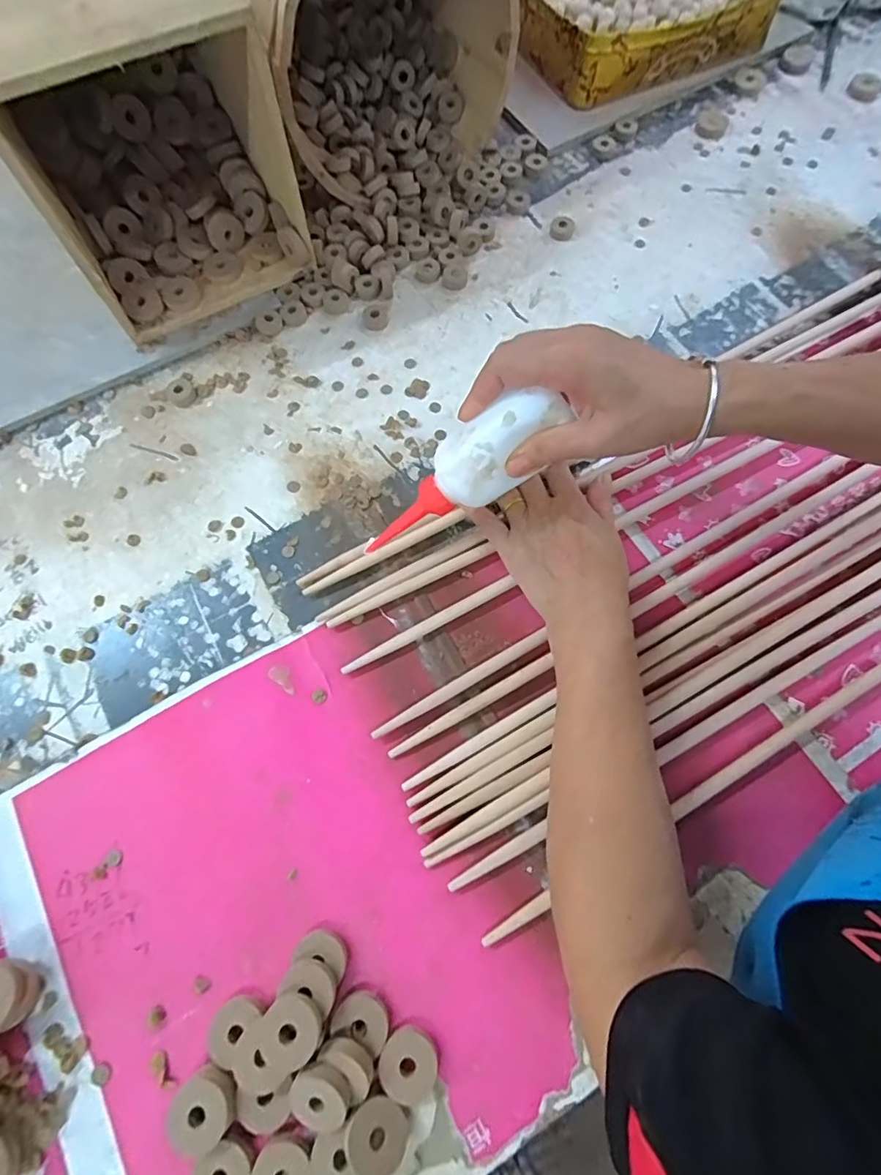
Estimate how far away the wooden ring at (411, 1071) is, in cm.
32.1
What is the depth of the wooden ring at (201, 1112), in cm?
30.7
